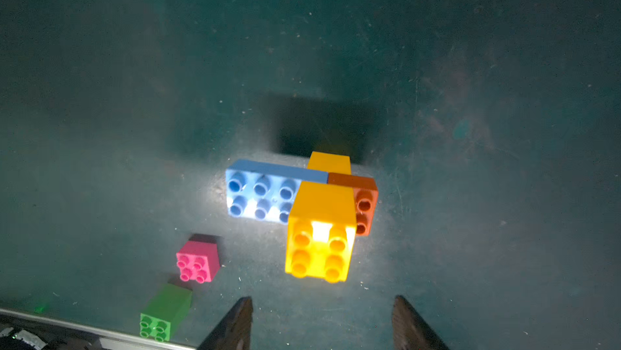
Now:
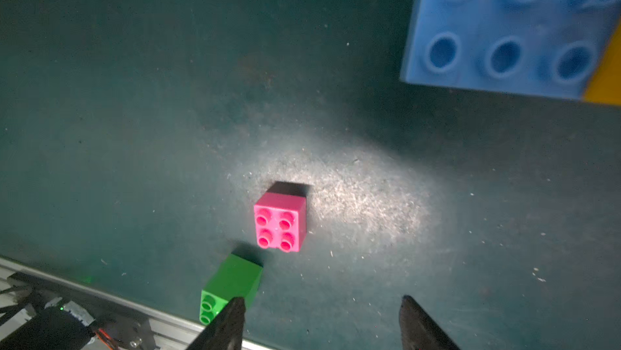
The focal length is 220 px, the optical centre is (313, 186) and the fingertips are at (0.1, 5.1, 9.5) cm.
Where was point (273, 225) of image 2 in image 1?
[190, 266]
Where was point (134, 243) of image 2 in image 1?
[83, 278]
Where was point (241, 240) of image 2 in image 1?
[173, 273]
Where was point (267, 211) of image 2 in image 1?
[185, 257]
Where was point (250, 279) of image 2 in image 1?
[182, 300]
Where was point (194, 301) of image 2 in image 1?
[137, 321]
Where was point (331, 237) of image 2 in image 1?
[238, 268]
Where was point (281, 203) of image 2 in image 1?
[197, 250]
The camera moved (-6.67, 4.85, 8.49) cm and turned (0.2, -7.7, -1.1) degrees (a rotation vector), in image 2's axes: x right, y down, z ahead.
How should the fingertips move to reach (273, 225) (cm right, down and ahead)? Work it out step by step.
Same point in image 1: (190, 266)
Lens distortion: small
Without the rotation = (190, 266) rotated by (-0.2, 7.7, 1.1) degrees = (225, 260)
Shift in x = 225 - 273 = -48 px
Pixels from centre = 225 - 313 = -88 px
Depth = (focal length · move right - pixels from centre · move ahead) / shift = (220 · (-6.67) - (-88) · 8.49) / (-48) = (-1467.4 - (-747.12)) / (-48) = -720.28 / (-48) = 15.0 cm
Right of the camera ≈ -2.8 cm
Down from the camera ≈ 2.5 cm
Offset = (right, down, depth) - fingertips = (-2.8, 2.5, 15.0) - (0.1, 5.1, 9.5) = (-2.9, -2.6, 5.5) cm
If I closed now, would that point be between the fingertips? no
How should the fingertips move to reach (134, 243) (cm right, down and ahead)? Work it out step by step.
Same point in image 1: (83, 278)
Lens distortion: small, but non-square pixels can throw off triangulation
Depth ≈ 22.5 cm
Right of the camera ≈ -18.4 cm
Down from the camera ≈ 5.5 cm
Offset = (right, down, depth) - fingertips = (-18.4, 5.5, 22.5) - (0.1, 5.1, 9.5) = (-18.5, 0.4, 13.0) cm
If I closed now, would that point be between the fingertips? no
